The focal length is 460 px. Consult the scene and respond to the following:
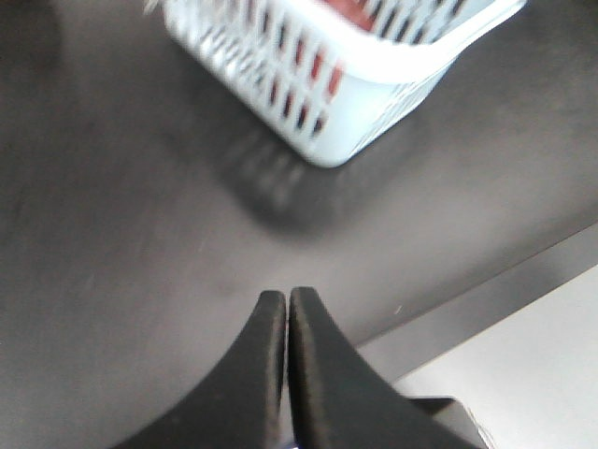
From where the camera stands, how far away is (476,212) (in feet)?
1.331

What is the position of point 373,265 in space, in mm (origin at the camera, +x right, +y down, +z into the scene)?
(67, 45, 362)

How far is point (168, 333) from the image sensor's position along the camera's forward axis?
30.7 centimetres

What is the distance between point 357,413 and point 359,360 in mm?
18

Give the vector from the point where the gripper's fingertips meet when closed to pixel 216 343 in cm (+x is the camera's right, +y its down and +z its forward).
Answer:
(-4.8, 6.1, 18.9)

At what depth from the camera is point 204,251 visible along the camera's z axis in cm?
34.0

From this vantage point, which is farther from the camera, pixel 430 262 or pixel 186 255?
pixel 430 262

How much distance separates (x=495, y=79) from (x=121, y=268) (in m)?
0.426

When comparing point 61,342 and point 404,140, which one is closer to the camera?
point 61,342

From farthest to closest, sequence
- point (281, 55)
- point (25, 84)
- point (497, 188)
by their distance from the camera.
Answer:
point (497, 188)
point (25, 84)
point (281, 55)

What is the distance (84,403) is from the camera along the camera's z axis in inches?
10.92

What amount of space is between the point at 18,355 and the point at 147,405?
0.276 feet

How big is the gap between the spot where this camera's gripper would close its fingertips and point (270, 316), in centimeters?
2.3

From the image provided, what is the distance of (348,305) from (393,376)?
5.8 cm

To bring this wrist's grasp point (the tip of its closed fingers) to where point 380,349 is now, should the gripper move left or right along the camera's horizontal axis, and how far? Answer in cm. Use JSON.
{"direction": "right", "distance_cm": 6.0}

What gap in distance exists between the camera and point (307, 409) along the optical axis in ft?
0.241

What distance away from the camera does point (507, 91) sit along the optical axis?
1.628ft

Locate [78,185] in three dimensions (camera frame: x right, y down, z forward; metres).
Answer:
(-0.156, -0.017, 0.346)

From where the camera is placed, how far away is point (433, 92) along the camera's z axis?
18.66 inches

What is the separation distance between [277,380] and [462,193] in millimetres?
374

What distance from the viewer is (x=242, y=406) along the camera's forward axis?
6.8 cm

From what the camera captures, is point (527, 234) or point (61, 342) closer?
point (61, 342)

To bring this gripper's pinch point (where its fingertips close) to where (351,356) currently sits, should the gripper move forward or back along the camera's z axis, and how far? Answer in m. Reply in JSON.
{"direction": "back", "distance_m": 0.036}

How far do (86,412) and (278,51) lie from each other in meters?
0.264

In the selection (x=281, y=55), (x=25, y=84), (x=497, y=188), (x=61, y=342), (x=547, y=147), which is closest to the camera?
(x=61, y=342)

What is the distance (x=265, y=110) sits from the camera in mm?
388

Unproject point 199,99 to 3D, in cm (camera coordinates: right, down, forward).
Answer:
(-7.8, -9.6, 41.0)
